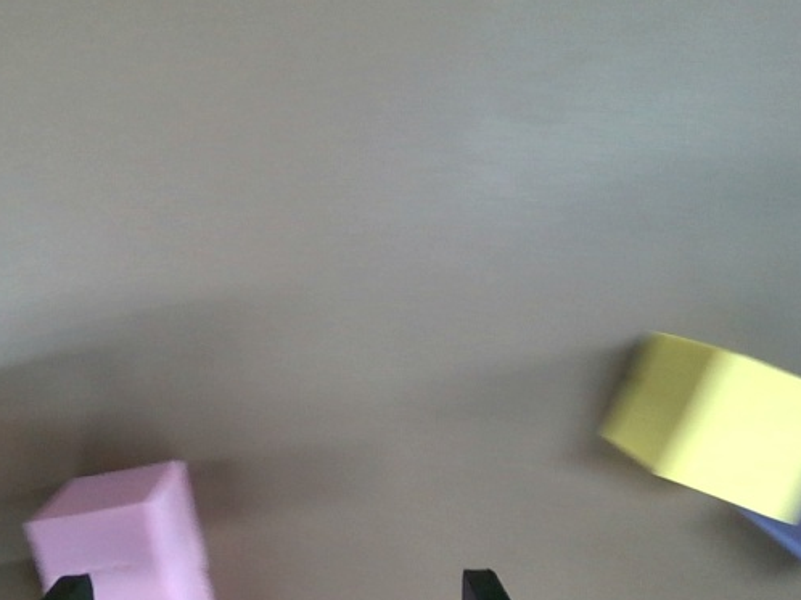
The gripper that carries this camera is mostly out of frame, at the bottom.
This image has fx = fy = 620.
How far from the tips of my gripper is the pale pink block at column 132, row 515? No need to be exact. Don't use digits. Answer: fourteen centimetres
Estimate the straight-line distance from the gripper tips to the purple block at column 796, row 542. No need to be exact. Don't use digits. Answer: twenty-seven centimetres
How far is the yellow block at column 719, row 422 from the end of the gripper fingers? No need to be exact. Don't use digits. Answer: twenty-two centimetres
